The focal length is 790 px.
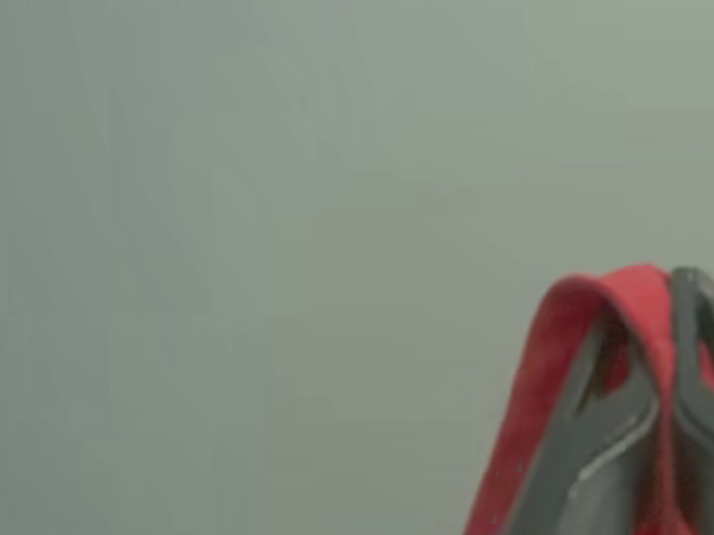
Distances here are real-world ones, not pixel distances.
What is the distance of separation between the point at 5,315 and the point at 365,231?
167mm

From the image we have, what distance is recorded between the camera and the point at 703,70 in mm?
378

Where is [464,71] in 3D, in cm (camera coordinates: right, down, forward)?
(5.2, -9.7, 39.3)

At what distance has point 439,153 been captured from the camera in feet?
1.312

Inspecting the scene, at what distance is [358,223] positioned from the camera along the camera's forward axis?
0.410 metres

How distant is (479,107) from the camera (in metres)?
0.394

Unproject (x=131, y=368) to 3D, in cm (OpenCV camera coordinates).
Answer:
(-10.2, 4.8, 42.9)

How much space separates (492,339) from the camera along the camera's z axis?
41.0 cm

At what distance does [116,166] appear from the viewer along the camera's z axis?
16.43 inches

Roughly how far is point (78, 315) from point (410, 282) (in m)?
0.153

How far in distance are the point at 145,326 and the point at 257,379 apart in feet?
0.185

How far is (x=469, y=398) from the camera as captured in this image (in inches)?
16.33

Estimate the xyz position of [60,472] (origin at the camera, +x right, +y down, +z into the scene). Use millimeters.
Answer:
(-135, 98, 436)

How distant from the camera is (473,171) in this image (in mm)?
399

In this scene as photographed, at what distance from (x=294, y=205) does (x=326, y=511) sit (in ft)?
0.511

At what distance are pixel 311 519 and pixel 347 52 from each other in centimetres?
23.4

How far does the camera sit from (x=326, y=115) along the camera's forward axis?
0.403 metres
